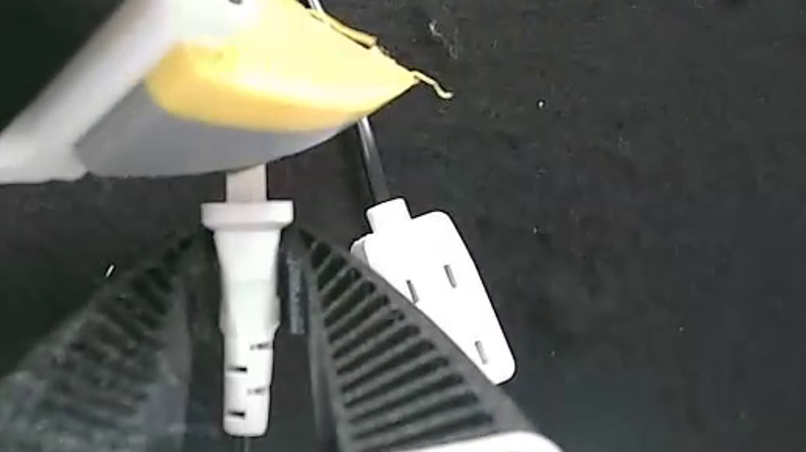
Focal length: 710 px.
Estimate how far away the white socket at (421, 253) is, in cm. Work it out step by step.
Real size ≈ 4.7 cm
Edge pixels: (372, 208), (501, 327)
Apparent size = √((501 − 372)² + (327 − 208)²) = 176 px
Depth = focal length × real size ÷ apparent size = 710 × 4.7 ÷ 176 = 19.0 cm
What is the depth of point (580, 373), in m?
0.213
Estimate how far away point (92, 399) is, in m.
0.086
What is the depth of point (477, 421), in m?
0.084
